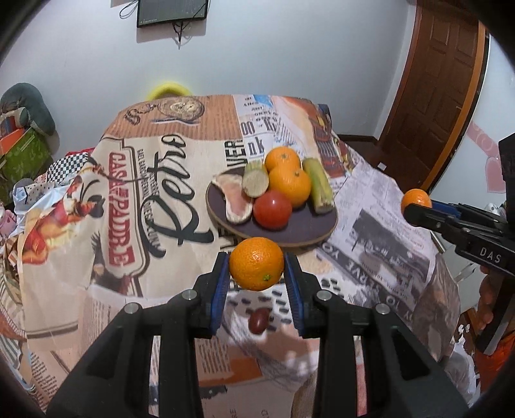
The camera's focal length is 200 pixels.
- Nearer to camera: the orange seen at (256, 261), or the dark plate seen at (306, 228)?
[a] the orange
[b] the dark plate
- [a]
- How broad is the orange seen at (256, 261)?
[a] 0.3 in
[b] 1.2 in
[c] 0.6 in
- [b]
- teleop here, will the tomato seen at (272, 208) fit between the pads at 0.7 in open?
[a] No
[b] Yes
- [a]
